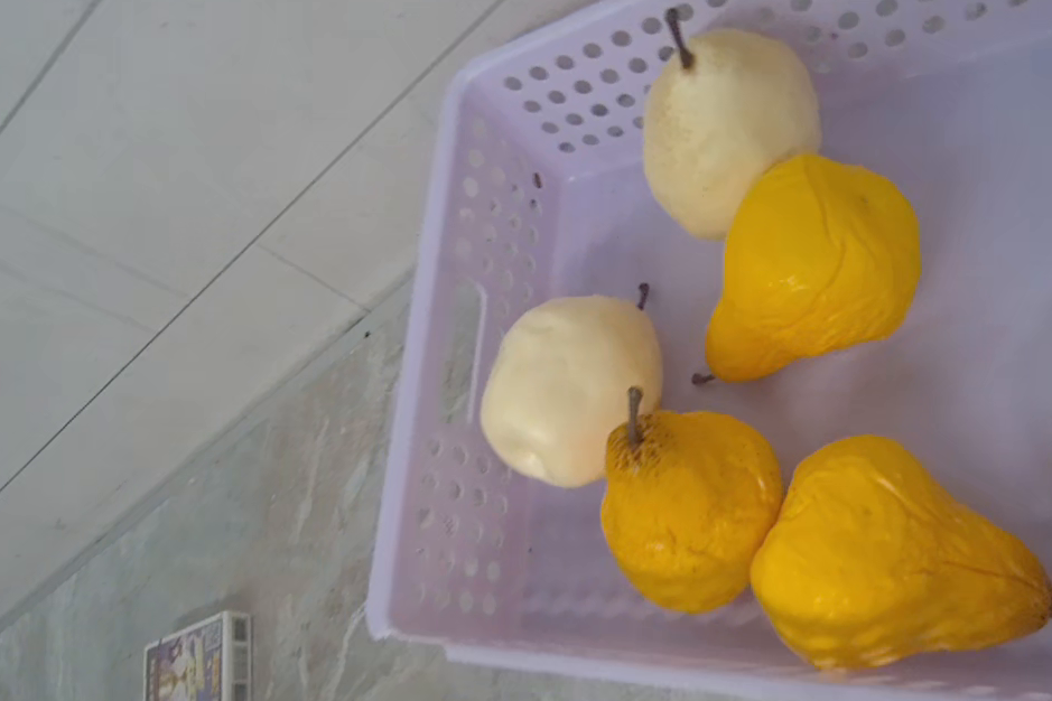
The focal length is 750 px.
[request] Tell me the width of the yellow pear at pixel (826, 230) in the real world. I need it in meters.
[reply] 0.066
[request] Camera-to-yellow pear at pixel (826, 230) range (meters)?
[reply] 0.254
